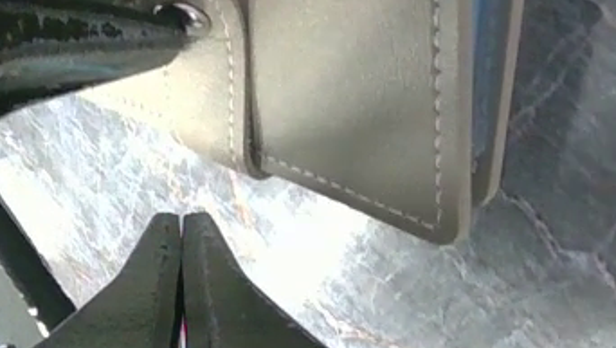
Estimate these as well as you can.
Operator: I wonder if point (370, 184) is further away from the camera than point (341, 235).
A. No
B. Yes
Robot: A.
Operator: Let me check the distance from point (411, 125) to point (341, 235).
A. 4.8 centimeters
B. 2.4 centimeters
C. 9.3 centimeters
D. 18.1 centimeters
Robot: A.
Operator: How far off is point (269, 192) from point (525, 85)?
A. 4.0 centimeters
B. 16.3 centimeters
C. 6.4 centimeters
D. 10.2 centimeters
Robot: C.
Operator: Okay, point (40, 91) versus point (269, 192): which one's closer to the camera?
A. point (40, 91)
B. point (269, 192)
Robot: A.
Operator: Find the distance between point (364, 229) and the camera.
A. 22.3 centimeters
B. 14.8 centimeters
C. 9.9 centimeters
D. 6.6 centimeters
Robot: B.
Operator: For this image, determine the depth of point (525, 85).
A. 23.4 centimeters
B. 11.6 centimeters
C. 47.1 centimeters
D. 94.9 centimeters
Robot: B.
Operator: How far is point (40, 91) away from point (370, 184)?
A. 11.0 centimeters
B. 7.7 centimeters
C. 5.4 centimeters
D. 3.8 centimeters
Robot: C.
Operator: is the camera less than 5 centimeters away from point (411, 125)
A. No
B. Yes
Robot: A.
